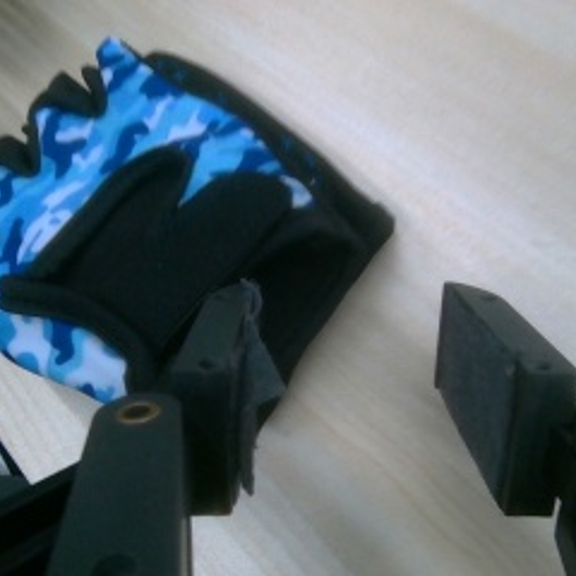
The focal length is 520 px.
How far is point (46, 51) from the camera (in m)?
0.193
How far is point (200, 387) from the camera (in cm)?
7.1
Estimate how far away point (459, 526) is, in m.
0.123
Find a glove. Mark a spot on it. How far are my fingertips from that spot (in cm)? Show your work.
Where the fingertips would meet: pixel (342, 318), depth: about 11.2 cm
Glove: pixel (145, 207), depth: about 13.9 cm
Ahead = object depth - fingertip depth = 13.9 - 11.2 = 2.7 cm
Right of the fingertips: about -5.0 cm
Down from the fingertips: about -2.8 cm
Straight-line distance = sqrt(ahead^2 + right^2 + down^2) = sqrt(2.7^2 + (-5.0)^2 + (-2.8)^2) = 6.3 cm
